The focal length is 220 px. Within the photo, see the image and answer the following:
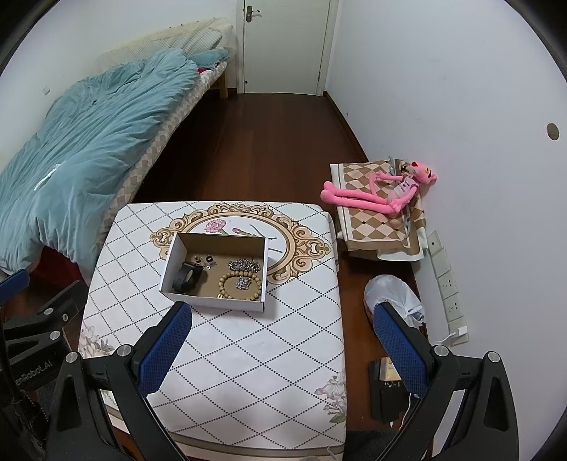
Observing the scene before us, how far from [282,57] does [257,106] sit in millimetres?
641

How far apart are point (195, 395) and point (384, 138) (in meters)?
1.342

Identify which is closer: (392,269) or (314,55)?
(392,269)

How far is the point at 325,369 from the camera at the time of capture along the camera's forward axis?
1.096 feet

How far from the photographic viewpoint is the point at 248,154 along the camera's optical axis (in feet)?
4.390

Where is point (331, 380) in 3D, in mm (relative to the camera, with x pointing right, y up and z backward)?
(88, -246, -323)

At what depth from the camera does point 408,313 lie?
2.148ft

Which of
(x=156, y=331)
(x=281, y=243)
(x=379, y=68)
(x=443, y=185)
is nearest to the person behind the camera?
(x=156, y=331)

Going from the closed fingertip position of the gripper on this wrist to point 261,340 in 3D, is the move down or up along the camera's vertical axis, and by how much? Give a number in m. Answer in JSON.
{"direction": "down", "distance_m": 0.140}

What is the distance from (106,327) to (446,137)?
1.157 metres

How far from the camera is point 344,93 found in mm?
1507

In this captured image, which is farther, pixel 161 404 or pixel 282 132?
pixel 282 132

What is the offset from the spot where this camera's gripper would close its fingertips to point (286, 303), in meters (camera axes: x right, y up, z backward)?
(0.007, -0.080, -0.270)

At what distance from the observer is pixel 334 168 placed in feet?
3.261

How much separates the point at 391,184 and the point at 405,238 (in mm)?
274

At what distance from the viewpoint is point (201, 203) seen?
516 mm

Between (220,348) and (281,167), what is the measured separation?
1135 millimetres

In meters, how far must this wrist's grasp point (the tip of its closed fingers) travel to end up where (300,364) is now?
0.277

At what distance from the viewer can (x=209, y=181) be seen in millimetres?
1183

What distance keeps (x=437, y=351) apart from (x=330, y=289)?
35.9 centimetres

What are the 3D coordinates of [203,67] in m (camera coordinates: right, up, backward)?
(-0.596, 1.311, -1.184)

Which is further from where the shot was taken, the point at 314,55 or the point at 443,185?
the point at 314,55

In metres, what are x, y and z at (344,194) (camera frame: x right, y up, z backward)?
(0.256, 0.191, -0.859)

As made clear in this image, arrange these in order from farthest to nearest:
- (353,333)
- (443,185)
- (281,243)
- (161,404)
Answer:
(353,333) → (443,185) → (281,243) → (161,404)

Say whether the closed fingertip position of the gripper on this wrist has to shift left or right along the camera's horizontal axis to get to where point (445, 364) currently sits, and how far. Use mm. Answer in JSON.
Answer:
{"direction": "right", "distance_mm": 60}

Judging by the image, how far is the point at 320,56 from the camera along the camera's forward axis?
1.597m

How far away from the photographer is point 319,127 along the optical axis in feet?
5.276
